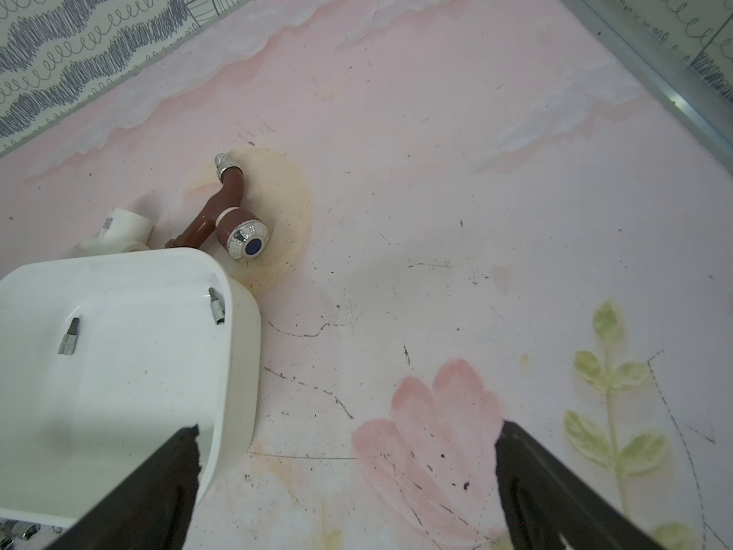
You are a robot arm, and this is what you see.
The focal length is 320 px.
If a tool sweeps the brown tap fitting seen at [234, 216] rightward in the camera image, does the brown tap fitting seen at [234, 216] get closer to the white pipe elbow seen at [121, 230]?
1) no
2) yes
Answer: 1
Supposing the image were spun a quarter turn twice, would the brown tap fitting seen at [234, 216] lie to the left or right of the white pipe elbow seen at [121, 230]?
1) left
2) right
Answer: 1
